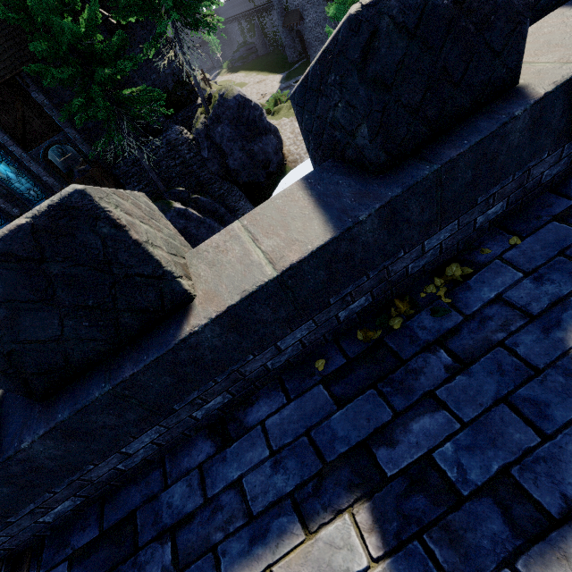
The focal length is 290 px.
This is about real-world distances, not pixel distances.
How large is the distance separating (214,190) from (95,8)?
10.5m

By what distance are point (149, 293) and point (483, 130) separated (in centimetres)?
259

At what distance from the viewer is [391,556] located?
166 centimetres

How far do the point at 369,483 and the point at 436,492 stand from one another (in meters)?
0.40

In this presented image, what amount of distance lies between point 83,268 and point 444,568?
2.61 m

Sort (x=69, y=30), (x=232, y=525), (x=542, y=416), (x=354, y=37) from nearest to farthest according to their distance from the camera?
(x=354, y=37)
(x=542, y=416)
(x=232, y=525)
(x=69, y=30)

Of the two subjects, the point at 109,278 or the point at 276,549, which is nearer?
the point at 109,278

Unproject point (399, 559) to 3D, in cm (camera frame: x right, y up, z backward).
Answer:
(64, -156, -163)

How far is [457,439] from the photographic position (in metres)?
1.86

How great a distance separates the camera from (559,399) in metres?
1.79

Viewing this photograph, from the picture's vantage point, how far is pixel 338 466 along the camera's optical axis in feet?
6.68

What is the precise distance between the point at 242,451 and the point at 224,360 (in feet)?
2.64

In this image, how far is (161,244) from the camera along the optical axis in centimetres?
208

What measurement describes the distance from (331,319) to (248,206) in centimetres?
2152

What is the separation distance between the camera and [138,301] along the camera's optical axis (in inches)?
75.3

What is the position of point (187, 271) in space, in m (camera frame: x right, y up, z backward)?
(-0.79, 0.12, -2.30)

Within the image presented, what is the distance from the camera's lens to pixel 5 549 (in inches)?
94.4

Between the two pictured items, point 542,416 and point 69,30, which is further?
point 69,30

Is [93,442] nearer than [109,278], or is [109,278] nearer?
[109,278]

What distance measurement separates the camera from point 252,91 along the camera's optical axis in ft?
153

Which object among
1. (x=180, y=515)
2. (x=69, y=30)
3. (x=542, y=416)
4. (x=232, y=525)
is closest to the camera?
(x=542, y=416)

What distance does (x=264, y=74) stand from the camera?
5122 centimetres

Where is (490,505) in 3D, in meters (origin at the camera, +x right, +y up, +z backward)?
(1.17, -1.26, -1.64)
